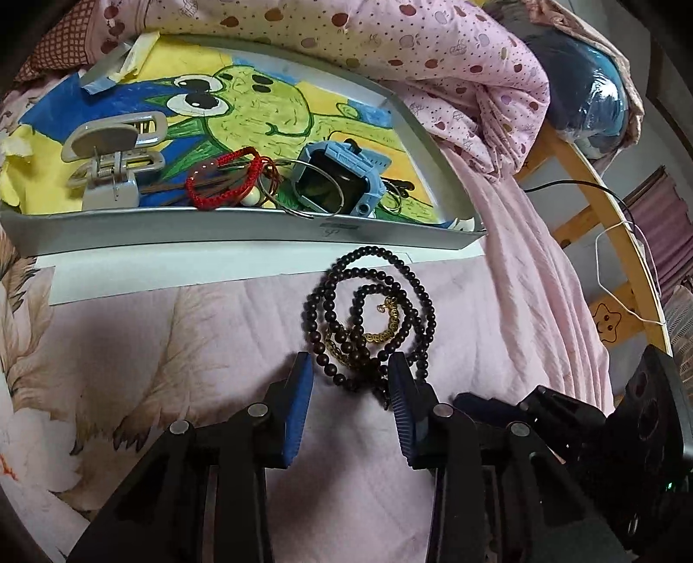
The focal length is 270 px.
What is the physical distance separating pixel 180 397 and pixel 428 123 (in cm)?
43.7

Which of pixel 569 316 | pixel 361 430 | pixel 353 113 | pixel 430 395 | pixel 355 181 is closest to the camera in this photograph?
pixel 430 395

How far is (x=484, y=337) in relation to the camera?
0.199 meters

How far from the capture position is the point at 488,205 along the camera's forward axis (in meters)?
0.318

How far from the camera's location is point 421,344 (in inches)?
6.18

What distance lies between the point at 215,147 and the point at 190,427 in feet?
0.534

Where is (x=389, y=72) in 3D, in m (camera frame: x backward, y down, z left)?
(-0.254, -0.283, -0.053)

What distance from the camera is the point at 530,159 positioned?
0.452m

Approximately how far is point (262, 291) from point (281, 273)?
0.59 inches

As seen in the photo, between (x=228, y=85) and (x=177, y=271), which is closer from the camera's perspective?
(x=177, y=271)

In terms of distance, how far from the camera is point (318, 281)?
0.463 feet

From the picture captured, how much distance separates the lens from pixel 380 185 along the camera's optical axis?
14.1cm

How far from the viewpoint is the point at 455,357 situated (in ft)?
0.560

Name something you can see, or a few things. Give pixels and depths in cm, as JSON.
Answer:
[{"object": "tray", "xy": [243, 230], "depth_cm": 11.5}]

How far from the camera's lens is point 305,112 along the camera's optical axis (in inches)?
8.31

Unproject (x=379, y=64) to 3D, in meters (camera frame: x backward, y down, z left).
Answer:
(-0.234, -0.277, -0.038)

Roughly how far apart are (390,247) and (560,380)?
0.268 metres

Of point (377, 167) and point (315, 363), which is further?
point (377, 167)
